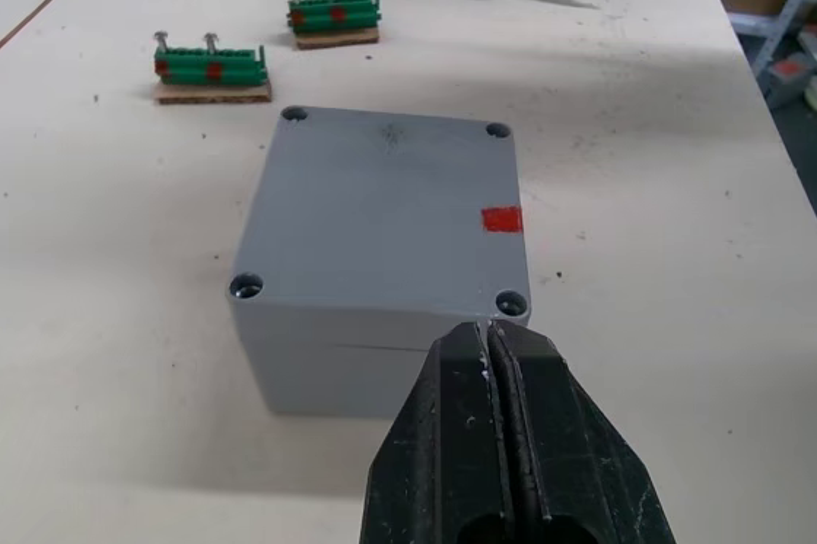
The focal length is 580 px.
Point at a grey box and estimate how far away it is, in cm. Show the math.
Position in the image: (381, 242)
Opposite edges: (236, 259), (525, 267)
Size in the image = √((525 - 236)² + (267 - 259)²) = 289 px
Physical size ≈ 6.8 cm
Depth = focal length × physical size / size in the image = 580 × 6.8 / 289 = 13.6 cm
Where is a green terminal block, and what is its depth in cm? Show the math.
Position in the image: (181, 67)
Opposite edges: (154, 58), (265, 61)
Size in the image = √((265 - 154)² + (61 - 58)²) = 111 px
Physical size ≈ 4.7 cm
Depth = focal length × physical size / size in the image = 580 × 4.7 / 111 = 24.6 cm
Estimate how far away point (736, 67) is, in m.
0.332
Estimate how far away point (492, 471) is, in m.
0.063
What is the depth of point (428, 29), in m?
0.319
